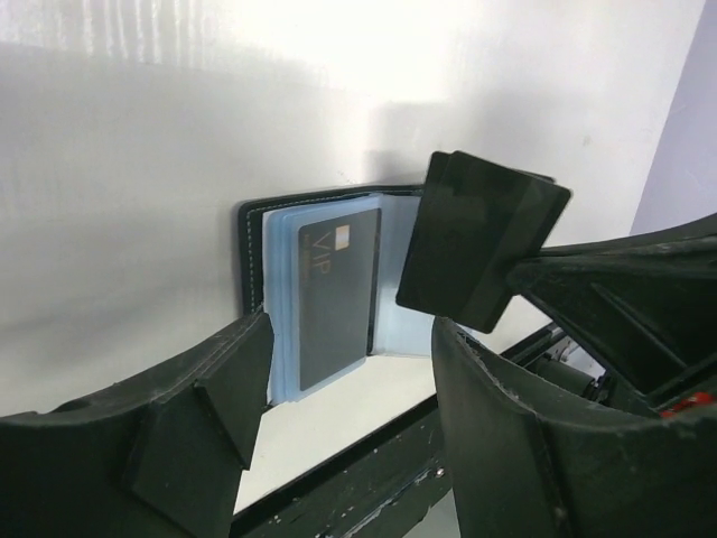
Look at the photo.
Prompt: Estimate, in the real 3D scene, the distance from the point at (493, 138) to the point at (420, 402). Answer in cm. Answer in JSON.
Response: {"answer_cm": 20.3}

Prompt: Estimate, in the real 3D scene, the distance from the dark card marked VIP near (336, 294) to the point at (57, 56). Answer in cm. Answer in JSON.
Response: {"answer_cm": 14.0}

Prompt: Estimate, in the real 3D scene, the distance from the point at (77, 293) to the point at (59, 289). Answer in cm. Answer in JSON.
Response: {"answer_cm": 0.5}

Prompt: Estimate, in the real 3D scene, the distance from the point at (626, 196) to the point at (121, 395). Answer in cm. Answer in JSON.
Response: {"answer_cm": 63.9}

